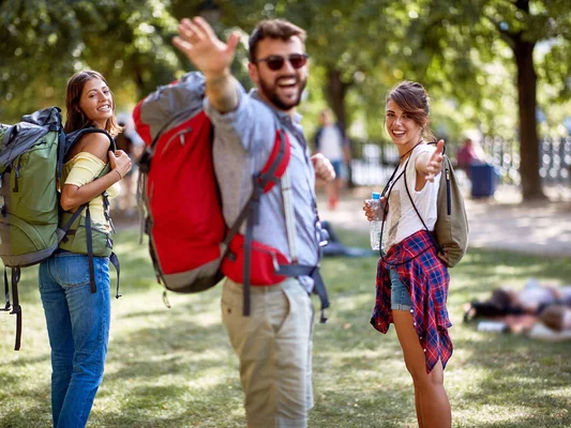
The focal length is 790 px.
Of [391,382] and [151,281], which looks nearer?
[391,382]

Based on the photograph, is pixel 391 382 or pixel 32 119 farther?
pixel 391 382

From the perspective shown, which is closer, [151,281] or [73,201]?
[73,201]

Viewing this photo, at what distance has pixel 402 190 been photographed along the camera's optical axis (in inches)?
150

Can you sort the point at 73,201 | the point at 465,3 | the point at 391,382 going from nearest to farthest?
1. the point at 73,201
2. the point at 391,382
3. the point at 465,3

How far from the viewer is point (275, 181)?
2.88m

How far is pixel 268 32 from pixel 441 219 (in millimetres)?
1397

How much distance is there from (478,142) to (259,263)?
23205 mm

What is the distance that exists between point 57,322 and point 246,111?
1776mm

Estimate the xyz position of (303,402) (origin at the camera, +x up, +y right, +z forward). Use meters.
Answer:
(-0.72, 0.07, 2.98)

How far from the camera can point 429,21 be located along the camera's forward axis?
15148 mm

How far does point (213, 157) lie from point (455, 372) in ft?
12.1

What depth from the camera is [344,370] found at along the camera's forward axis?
6102 mm

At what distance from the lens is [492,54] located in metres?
18.6

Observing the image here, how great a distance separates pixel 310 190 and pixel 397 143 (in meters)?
1.00

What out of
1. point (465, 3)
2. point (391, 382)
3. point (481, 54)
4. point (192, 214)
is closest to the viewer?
point (192, 214)

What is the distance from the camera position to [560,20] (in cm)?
1376

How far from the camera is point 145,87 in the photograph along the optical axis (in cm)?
1700

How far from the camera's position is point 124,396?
18.0ft

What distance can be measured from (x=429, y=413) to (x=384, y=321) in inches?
19.9

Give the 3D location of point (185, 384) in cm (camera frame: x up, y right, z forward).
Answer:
(-125, -73, 577)

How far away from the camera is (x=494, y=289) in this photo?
823 centimetres

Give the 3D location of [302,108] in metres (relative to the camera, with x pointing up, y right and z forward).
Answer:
(3.91, 0.64, 29.12)
